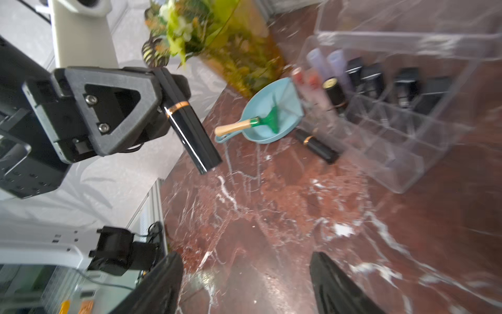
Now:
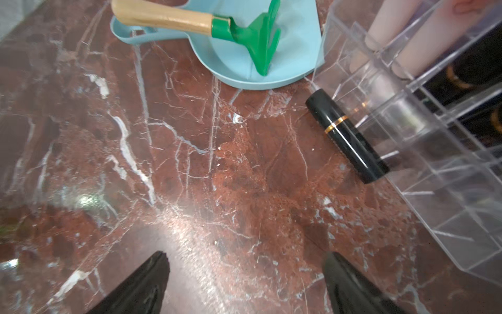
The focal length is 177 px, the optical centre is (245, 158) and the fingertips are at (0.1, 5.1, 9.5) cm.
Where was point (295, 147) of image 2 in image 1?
[296, 160]
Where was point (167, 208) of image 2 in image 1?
[242, 210]
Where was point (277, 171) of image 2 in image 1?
[289, 174]
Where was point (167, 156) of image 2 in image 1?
[240, 186]
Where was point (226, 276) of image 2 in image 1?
[271, 235]
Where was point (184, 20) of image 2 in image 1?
[240, 125]
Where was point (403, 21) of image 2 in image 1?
[324, 94]
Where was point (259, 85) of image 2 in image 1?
[275, 137]
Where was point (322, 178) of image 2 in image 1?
[311, 170]
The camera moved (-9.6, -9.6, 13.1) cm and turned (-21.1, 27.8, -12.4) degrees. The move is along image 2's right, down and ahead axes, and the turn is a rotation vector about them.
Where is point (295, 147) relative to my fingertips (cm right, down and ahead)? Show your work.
Match in image 1: (296, 160)
Lens distortion: small
Without the rotation = (296, 160) rotated by (21.1, -27.8, 12.4) degrees = (214, 94)
Disparity in x = 214 - 295 = -81 px
Pixels from centre = 214 - 245 = -31 px
Depth = (focal length × move right - pixels from centre × move ahead) / disparity = (177 × (-9.6) - (-31) × 13.1) / (-81) = (-1699.2 - (-406.1)) / (-81) = -1293.1 / (-81) = 16.0 cm
Right of the camera = (x - centre x) × depth / focal length = (295 - 245) × 16.0 / 177 = 4.5 cm
Down from the camera = (y - centre y) × depth / focal length = (147 - 158) × 16.0 / 177 = -1.0 cm
Offset = (right, down, depth) - fingertips = (4.5, -1.0, 16.0) - (0.1, 5.1, 9.5) = (4.4, -6.1, 6.5) cm
Between the fingers? no
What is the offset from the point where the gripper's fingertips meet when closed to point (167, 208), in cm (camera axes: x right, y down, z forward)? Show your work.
Match in image 1: (242, 210)
Lens distortion: small
Without the rotation = (242, 210) rotated by (21.1, -27.8, 12.4) degrees = (144, 133)
Disparity in y = 133 - 208 = -75 px
Pixels from centre = 133 - 158 = -25 px
Depth = (focal length × move down - pixels from centre × move ahead) / disparity = (177 × (-9.6) - (-25) × 13.1) / (-75) = (-1699.2 - (-327.5)) / (-75) = -1371.7 / (-75) = 18.3 cm
Right of the camera ≈ -8.0 cm
Down from the camera ≈ 4.9 cm
Offset = (right, down, depth) - fingertips = (-8.0, 4.9, 18.3) - (0.1, 5.1, 9.5) = (-8.1, -0.2, 8.8) cm
Between the fingers? no
